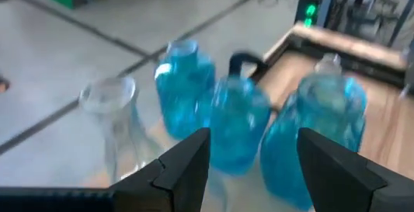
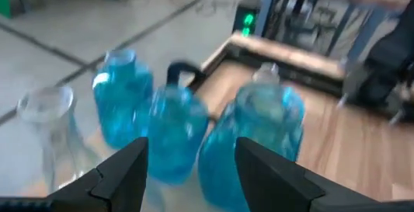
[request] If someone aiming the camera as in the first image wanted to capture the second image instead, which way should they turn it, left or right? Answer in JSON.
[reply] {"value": "right"}
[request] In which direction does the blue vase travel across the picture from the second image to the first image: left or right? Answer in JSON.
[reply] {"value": "right"}
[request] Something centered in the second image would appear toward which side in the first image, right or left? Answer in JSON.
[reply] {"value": "right"}
